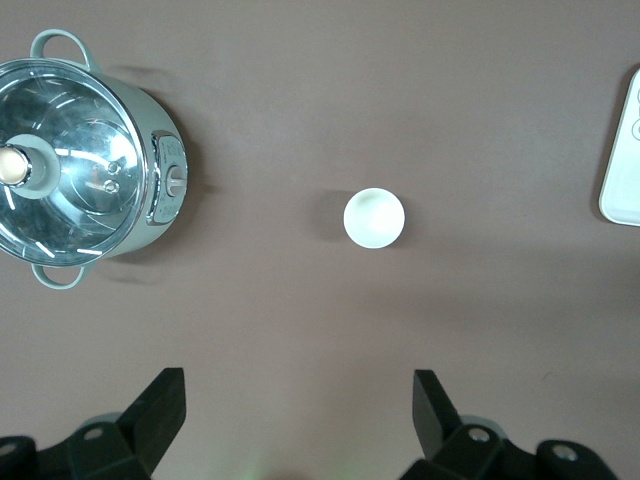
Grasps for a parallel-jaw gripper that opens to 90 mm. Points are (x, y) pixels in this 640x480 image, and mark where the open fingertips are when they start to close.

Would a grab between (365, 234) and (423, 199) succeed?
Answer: No

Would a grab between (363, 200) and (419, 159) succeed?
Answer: No

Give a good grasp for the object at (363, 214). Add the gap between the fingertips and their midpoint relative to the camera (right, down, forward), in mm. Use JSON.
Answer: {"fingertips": [[344, 234], [401, 197]], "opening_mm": 90, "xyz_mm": [66, -37, 520]}

